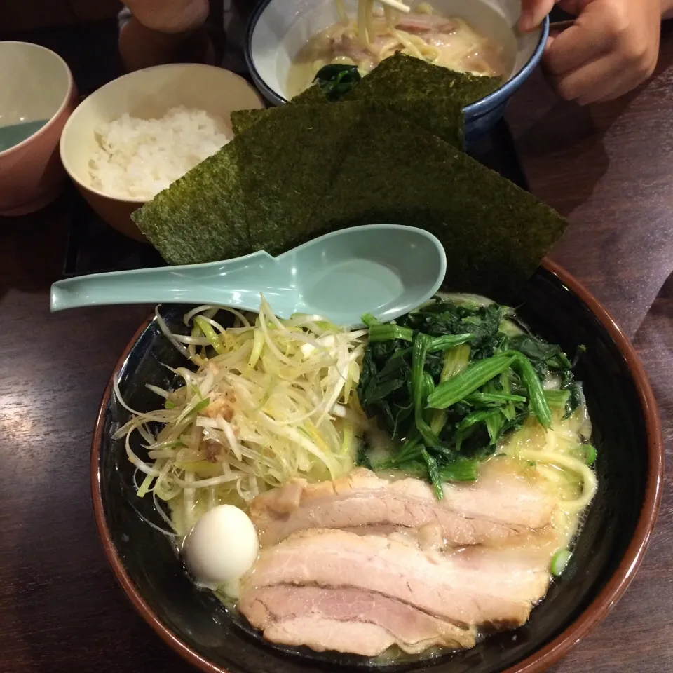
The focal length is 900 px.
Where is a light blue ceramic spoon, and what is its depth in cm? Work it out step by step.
Location: (287, 277)
Edge pixels: (51, 294), (444, 266)
Apparent size = √((444 - 51)² + (294 - 266)²) = 394 px
True size ≈ 17.8 cm
Depth = focal length · true size / apparent size = 900 · 17.8 / 394 = 40.7 cm
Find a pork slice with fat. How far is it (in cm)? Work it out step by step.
Location: (411, 573)
Edge pixels: (260, 556), (546, 590)
Apparent size = √((546 - 260)² + (590 - 556)²) = 288 px
True size ≈ 11.3 cm
Depth = focal length · true size / apparent size = 900 · 11.3 / 288 = 35.3 cm
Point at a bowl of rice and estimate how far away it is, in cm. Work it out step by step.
Location: (148, 134)
Edge pixels: (76, 184), (237, 75)
Apparent size = √((237 - 76)² + (184 - 75)²) = 194 px
True size ≈ 9.7 cm
Depth = focal length · true size / apparent size = 900 · 9.7 / 194 = 45.0 cm
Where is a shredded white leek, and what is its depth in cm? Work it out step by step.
Location: (248, 411)
Edge pixels: (139, 485), (364, 344)
Apparent size = √((364 - 139)² + (485 - 344)²) = 266 px
True size ≈ 11.3 cm
Depth = focal length · true size / apparent size = 900 · 11.3 / 266 = 38.2 cm
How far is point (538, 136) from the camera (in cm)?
46.3
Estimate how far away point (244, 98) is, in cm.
45.0
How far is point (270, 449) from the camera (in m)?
0.373
